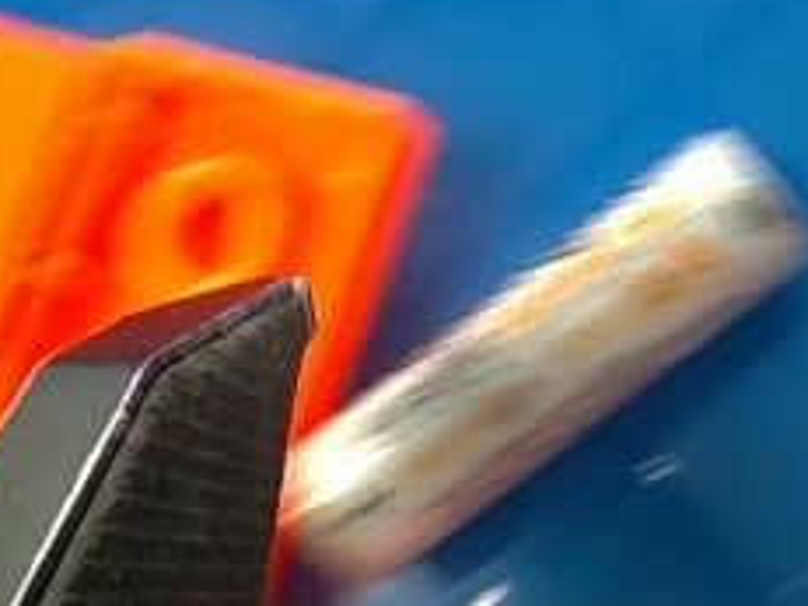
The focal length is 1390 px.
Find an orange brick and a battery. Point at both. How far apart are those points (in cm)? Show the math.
Orange brick: pixel (124, 208), depth ≈ 12.5 cm
Battery: pixel (554, 341), depth ≈ 11.5 cm
Offset across the image ≈ 4.1 cm
Depth offset = 12.5 - 11.5 = 1.0 cm
Total distance = √(offset across the image² + depth offset²) = √(4.1² + 1.0²) = 4.2 cm
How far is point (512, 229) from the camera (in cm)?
13.1
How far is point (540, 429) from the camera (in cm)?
11.6
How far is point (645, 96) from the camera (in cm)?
13.2
